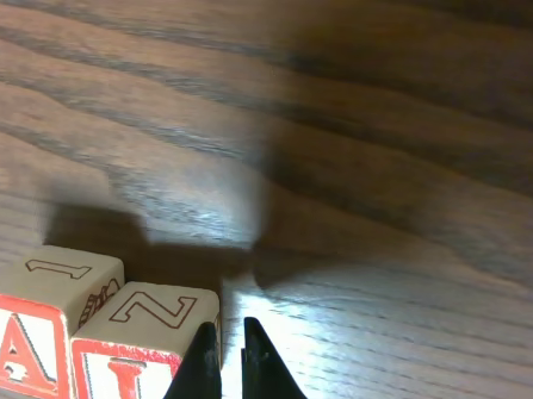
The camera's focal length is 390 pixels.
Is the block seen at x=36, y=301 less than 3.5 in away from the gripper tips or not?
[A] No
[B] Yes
B
